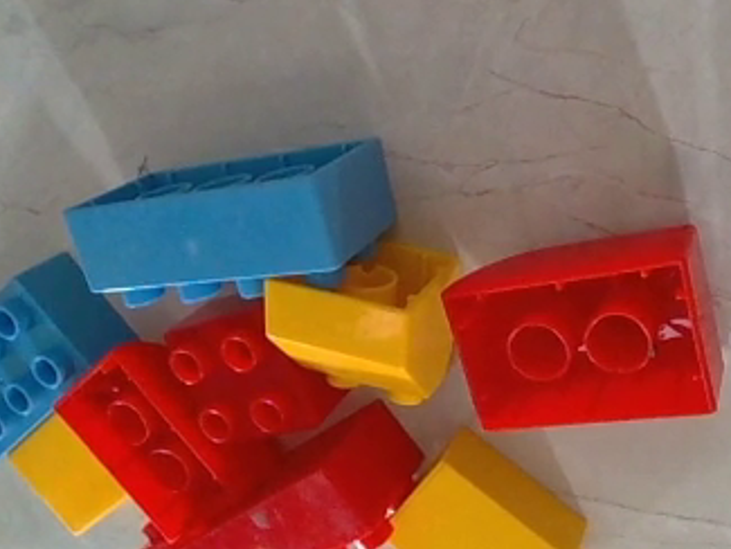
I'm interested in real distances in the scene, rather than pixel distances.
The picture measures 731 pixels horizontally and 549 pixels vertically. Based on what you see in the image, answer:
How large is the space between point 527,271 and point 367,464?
6.4 centimetres

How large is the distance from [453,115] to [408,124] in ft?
0.034

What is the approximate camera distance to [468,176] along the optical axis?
0.614ft

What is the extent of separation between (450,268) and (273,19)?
0.065m

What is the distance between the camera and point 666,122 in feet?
0.543

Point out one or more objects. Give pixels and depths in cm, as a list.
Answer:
- red lego (590, 329): 16.4 cm

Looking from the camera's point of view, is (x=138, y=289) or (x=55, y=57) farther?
(x=55, y=57)

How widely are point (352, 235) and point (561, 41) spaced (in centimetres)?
5.5

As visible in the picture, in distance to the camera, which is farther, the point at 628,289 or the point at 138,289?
the point at 138,289

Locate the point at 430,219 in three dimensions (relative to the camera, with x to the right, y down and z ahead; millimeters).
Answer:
(15, -12, 195)

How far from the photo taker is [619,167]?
17.2 cm

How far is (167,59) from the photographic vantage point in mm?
209

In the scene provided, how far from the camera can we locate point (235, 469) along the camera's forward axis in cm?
21.8

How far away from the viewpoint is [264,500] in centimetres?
20.4

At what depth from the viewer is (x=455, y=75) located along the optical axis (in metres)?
0.180

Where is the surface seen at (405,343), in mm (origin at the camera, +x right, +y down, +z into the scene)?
(8, 13, 172)

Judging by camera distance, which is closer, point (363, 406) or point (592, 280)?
point (592, 280)

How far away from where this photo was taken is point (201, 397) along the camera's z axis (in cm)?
21.2
